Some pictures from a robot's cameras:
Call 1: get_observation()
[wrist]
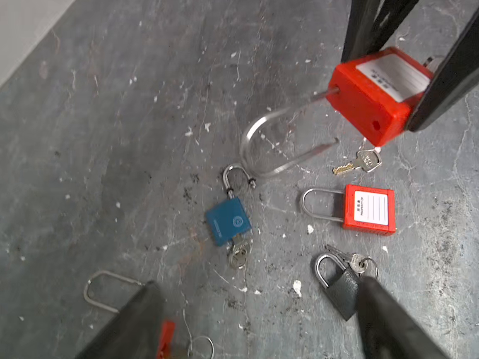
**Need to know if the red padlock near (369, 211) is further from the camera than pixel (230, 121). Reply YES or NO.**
NO

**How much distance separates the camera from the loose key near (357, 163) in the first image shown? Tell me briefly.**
About 29.5 centimetres.

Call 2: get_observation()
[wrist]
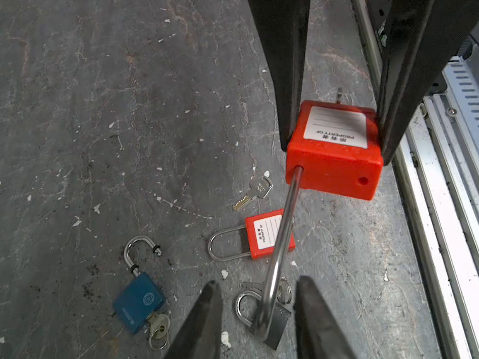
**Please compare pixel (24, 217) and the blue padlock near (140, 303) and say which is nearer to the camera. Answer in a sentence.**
It looks like the blue padlock near (140, 303) is nearer.

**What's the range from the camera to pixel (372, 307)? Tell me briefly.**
Looks like 27.3 centimetres.

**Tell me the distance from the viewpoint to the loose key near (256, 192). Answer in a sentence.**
It's 32.7 centimetres away.

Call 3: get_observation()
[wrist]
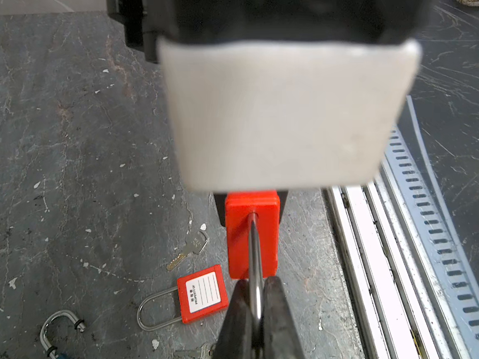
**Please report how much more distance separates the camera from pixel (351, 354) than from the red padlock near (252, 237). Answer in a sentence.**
It's 18.1 centimetres farther away.

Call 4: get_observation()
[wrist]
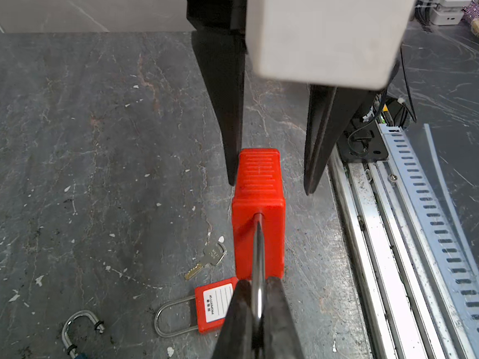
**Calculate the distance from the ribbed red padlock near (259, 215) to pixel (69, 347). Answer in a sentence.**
They're about 29.8 centimetres apart.

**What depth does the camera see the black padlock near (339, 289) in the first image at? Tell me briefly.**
Close to 25.4 centimetres.

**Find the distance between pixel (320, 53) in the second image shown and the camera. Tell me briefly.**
Roughly 40.0 centimetres.

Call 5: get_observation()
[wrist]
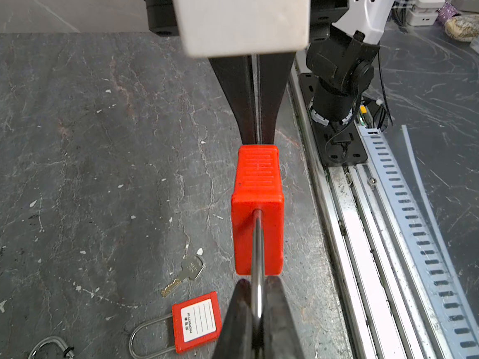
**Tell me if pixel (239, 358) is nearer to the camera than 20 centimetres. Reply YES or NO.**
YES

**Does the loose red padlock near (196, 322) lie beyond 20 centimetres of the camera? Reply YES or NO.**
YES

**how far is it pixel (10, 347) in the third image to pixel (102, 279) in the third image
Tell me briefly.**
Looks like 8.8 centimetres.

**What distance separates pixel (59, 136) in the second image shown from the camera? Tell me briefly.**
39.4 centimetres, roughly.

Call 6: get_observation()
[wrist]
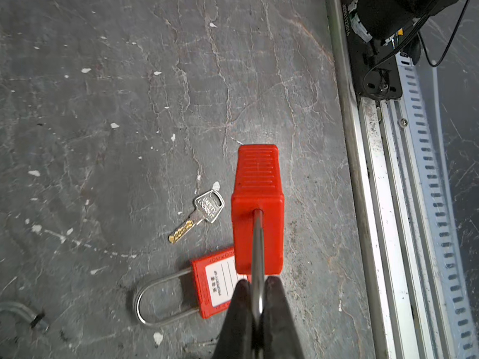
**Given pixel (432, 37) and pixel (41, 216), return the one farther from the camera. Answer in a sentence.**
Pixel (432, 37) is further away.

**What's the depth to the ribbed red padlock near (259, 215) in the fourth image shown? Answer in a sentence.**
It's about 10.4 centimetres away.

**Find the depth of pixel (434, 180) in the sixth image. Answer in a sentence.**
It's about 33.6 centimetres away.

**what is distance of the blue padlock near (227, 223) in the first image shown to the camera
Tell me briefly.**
29.1 centimetres.

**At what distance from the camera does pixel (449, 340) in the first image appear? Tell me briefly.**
23.7 centimetres, roughly.

